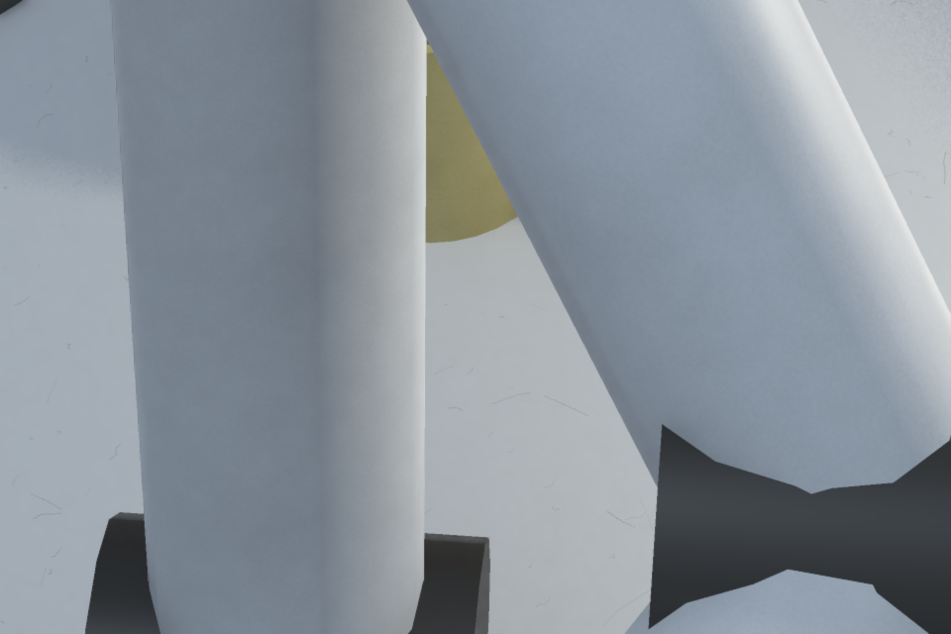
Prompt: Could you tell me how far apart point (125, 24) and point (175, 475) really are?
[A] 12.8 centimeters
[B] 6.4 centimeters
Response: A

Prompt: depth from camera for point (125, 24)
[A] 359.9 centimeters
[B] 173.2 centimeters
[C] 40.1 centimeters
[D] 83.3 centimeters
Response: D

Prompt: Of point (427, 269) and point (175, 475), which one is farther from the camera?
[A] point (175, 475)
[B] point (427, 269)
Response: B

Prompt: At what distance from the camera does point (488, 200) appear?
[A] 374.0 centimeters
[B] 211.6 centimeters
[C] 119.7 centimeters
Response: C

